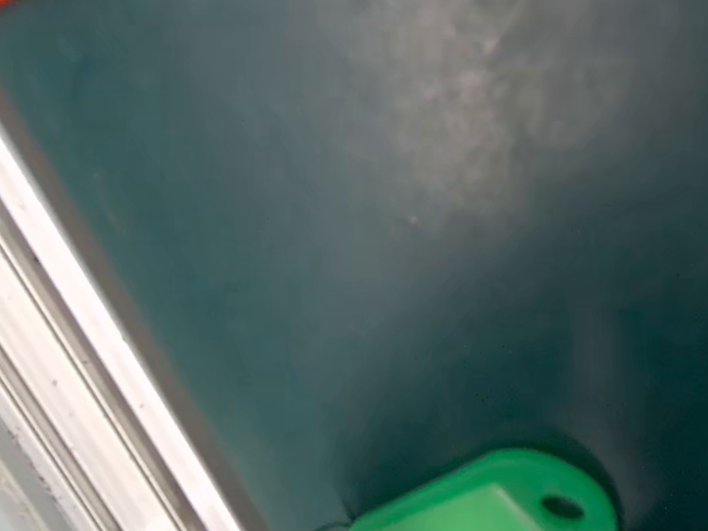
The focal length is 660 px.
Report the depth value at the small green-tagged key at (x=487, y=527).
1. 5.5 inches
2. 3.6 inches
3. 2.4 inches

2

Give an estimate of the distance between the small green-tagged key at (x=487, y=527) and the spot at pixel (x=479, y=391).

0.8 inches

distance from camera to the spot at pixel (x=673, y=35)?
1. 4.5 inches
2. 1.3 inches
3. 2.4 inches
4. 8.6 inches

3

How far does the camera sit from the spot at pixel (x=101, y=234)?
1. 2.1 inches
2. 4.4 inches

2

Estimate the distance between the camera and the spot at pixel (x=624, y=427).
1. 6.0 inches
2. 0.8 inches
3. 1.6 inches
4. 3.1 inches

4

